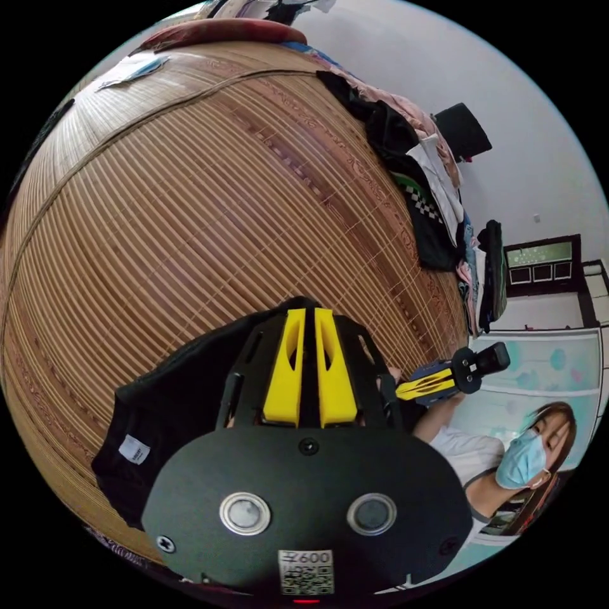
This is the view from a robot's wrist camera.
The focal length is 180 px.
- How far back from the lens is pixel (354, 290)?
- around 16.6 in
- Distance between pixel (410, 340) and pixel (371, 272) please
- around 11.2 in
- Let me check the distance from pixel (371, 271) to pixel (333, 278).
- around 4.8 in
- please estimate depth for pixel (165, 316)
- around 9.5 in
